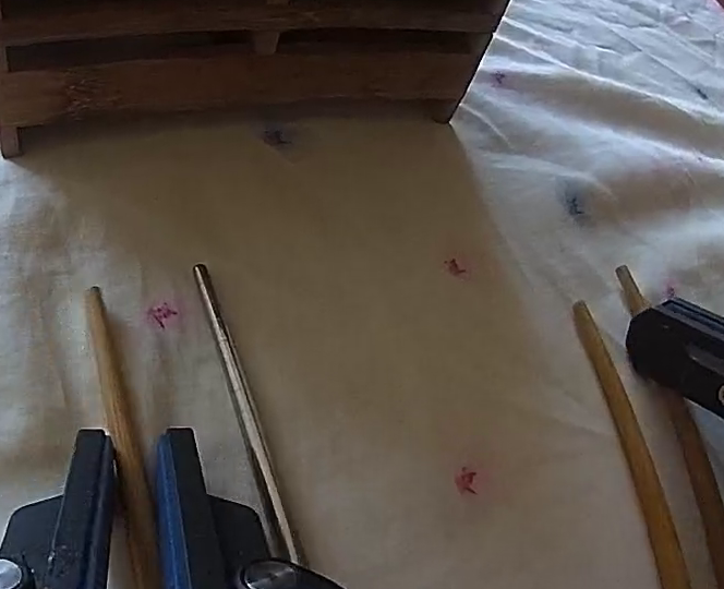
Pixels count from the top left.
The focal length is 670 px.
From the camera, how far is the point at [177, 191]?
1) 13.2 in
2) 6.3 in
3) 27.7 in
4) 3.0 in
2)
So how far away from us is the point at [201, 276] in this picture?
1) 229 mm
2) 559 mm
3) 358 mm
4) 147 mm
4)
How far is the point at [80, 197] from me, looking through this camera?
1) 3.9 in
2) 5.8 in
2)
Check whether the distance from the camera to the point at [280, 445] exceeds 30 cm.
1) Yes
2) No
2)
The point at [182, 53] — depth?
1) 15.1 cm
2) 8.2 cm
1)
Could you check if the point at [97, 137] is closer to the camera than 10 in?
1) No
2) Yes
2)
